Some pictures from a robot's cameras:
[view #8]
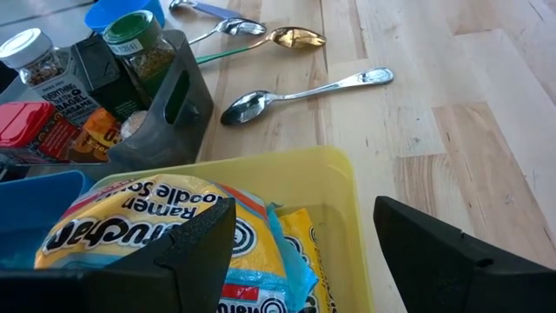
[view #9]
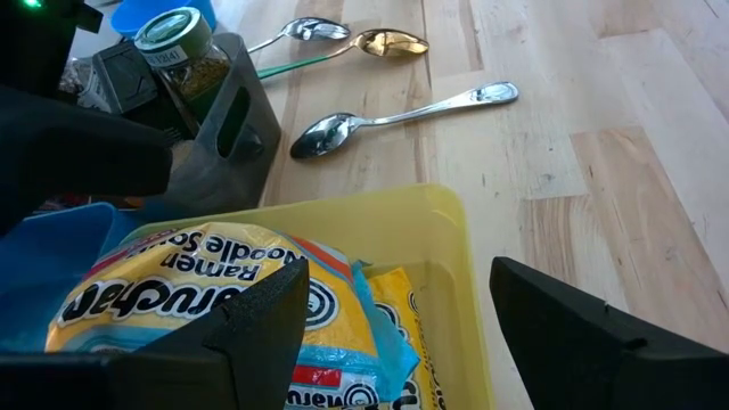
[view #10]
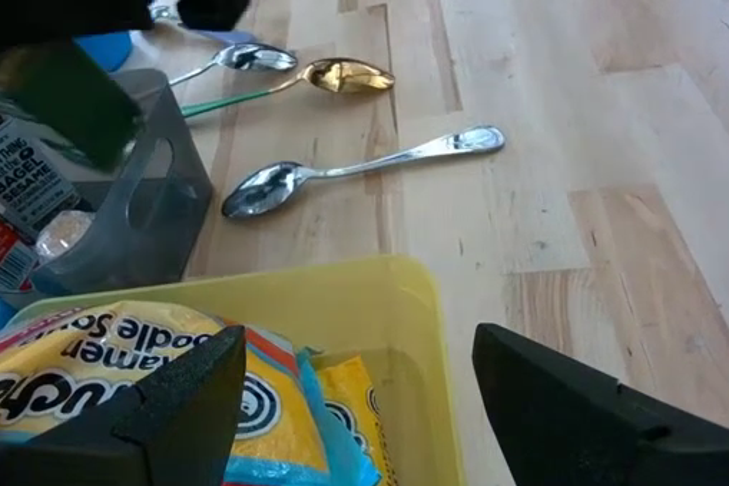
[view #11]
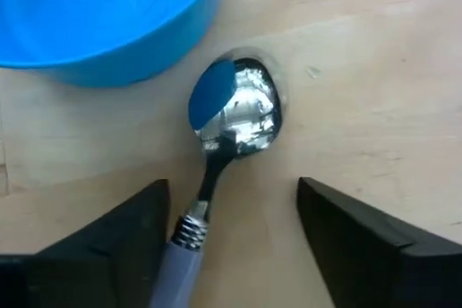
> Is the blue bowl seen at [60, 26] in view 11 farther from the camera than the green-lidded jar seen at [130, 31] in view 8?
No
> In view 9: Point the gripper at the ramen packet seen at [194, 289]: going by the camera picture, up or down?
down
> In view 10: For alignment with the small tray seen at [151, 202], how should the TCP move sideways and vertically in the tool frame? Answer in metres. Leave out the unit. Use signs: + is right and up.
(-0.102, 0.000)
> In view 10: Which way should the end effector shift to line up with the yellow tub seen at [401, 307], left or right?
right
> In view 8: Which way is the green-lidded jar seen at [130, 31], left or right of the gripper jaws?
left
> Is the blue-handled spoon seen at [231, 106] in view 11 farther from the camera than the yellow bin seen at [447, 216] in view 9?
No
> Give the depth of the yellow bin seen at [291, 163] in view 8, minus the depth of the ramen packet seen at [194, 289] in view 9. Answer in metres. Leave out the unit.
0.052
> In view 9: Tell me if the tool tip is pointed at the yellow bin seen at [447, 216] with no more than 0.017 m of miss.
No
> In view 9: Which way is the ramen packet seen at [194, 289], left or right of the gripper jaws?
left
